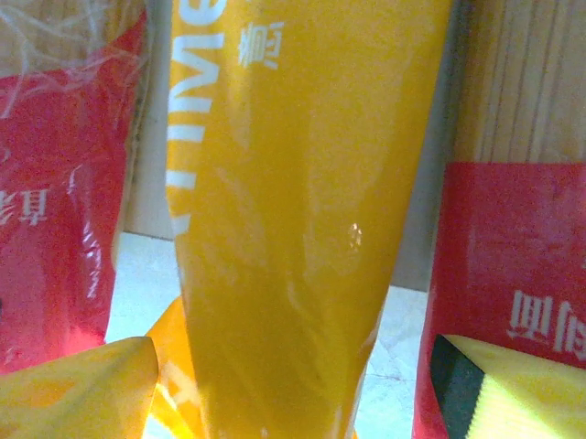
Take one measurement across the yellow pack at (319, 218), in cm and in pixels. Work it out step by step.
Real span ≈ 5.4 cm
Endpoints: (170, 214), (403, 221)
Span in the image = √((403 - 170)² + (221 - 214)²) = 233 px
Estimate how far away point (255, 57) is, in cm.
7.3
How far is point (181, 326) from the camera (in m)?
0.102
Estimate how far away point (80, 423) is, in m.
0.062
